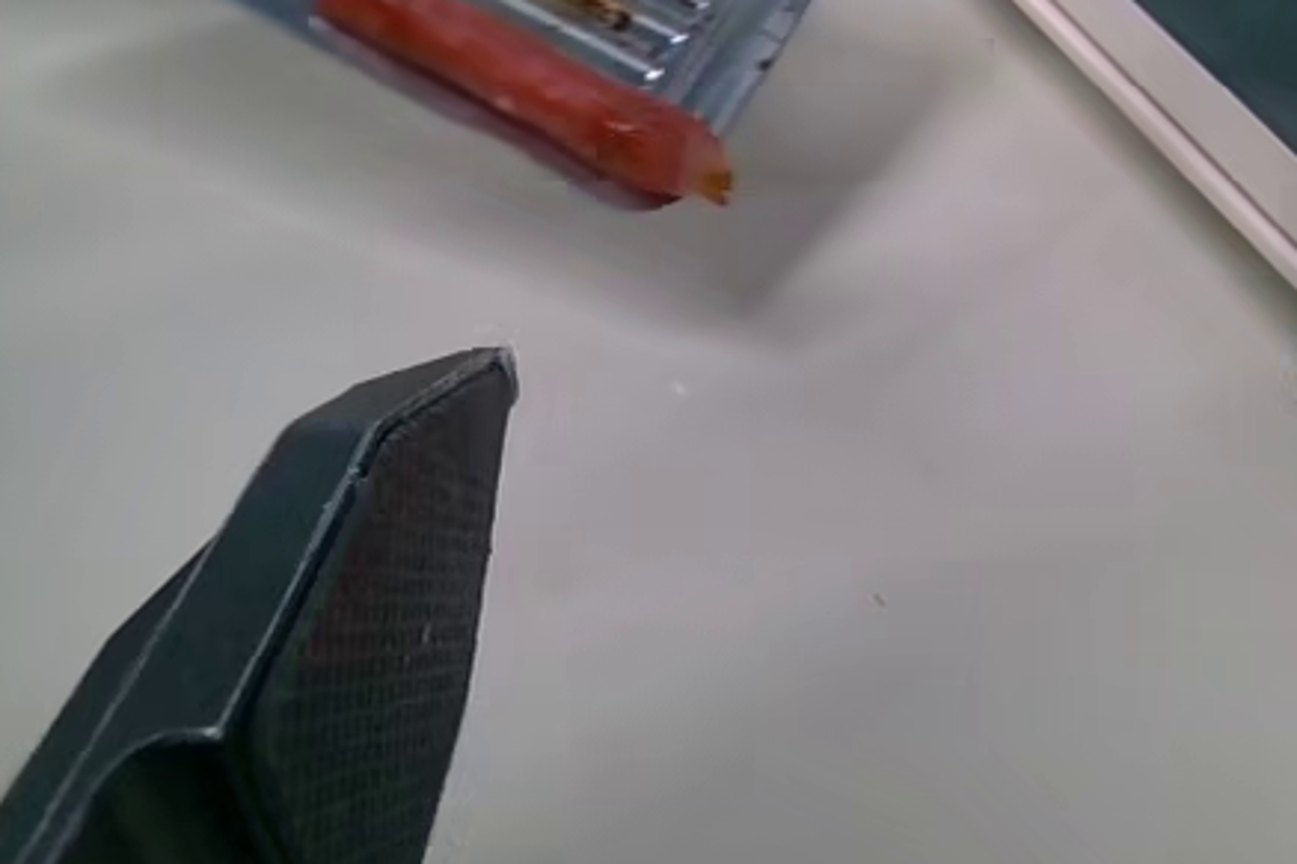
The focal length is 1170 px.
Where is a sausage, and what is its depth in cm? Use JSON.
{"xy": [633, 138], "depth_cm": 25.2}
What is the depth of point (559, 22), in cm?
28.0
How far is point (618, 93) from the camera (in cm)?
25.7
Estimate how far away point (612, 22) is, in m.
0.285
